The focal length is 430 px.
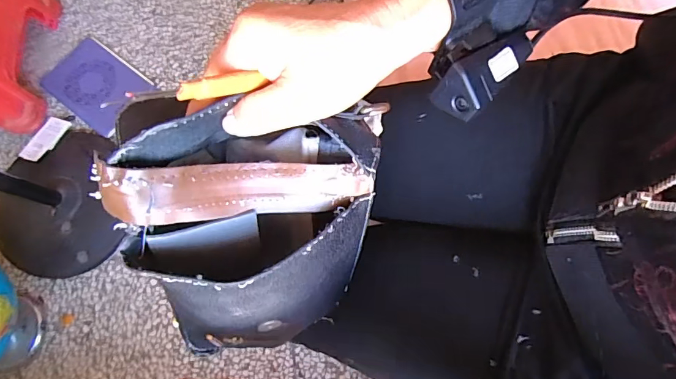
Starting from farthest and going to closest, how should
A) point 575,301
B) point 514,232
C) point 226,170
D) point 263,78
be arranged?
point 514,232
point 575,301
point 226,170
point 263,78

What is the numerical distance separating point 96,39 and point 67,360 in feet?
2.63

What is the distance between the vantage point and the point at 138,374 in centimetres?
93.5

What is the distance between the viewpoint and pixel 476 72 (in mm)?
246

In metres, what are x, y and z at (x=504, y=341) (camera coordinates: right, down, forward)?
(0.145, 0.133, 0.372)

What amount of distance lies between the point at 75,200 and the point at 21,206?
0.363 ft

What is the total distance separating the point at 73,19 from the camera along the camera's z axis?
114.5 cm

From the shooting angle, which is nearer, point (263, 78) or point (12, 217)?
point (263, 78)

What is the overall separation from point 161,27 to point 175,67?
5.10 inches

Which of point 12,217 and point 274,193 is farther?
point 12,217

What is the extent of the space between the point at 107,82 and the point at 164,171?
39.74 inches

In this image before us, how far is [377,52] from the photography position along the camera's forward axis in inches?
8.97

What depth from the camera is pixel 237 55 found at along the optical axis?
0.22 meters

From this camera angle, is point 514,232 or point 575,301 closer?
point 575,301

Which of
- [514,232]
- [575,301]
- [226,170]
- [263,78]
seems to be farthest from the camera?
[514,232]

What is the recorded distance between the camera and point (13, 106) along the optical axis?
1017 millimetres

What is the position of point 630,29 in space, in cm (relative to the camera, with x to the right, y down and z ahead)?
(39.1, -21.5, 57.1)

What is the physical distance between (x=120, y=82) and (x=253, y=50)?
1030 mm

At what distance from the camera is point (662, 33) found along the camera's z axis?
0.40 metres

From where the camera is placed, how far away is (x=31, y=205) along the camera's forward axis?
0.98 metres

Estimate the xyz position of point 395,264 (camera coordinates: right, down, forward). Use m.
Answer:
(0.059, 0.077, 0.437)

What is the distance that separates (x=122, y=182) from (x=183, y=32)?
1.03 m

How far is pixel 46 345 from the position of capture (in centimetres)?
95.9
